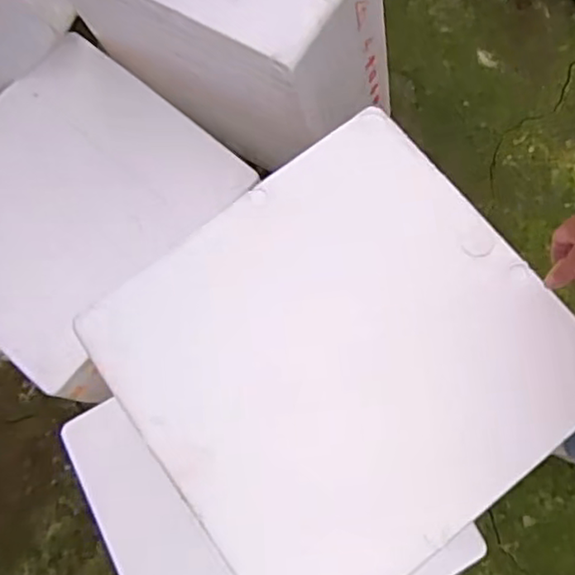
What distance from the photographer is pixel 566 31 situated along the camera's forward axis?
1327mm

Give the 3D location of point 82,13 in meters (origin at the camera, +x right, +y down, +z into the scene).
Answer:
(-0.344, -0.472, 1.170)

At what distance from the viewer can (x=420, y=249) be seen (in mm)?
758

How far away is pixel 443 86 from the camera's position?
1353mm

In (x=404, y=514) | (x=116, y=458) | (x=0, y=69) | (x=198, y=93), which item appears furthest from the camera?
(x=0, y=69)

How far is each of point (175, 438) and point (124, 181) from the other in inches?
22.97

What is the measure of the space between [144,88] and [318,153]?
21.10 inches

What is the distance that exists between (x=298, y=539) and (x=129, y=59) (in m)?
0.893

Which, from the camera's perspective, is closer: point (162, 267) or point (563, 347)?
point (563, 347)

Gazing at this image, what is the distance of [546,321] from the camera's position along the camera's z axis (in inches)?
27.42

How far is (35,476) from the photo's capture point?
127.7 centimetres

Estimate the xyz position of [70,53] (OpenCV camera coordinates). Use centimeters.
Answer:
(-38.0, -42.2, 122.8)

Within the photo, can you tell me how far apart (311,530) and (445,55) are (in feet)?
3.582

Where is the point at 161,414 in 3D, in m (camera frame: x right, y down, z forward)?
(-0.137, 0.143, 0.746)

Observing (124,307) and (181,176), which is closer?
(124,307)

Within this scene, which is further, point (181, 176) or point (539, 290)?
point (181, 176)

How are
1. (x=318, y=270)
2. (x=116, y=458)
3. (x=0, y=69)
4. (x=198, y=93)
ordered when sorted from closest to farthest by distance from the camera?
(x=318, y=270) → (x=116, y=458) → (x=198, y=93) → (x=0, y=69)

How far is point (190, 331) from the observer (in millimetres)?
773

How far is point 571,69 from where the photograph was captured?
4.295ft

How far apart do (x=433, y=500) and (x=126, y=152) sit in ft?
2.684

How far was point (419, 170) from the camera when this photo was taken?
78.7cm

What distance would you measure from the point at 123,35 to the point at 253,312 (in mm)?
607

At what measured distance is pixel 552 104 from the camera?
50.68 inches
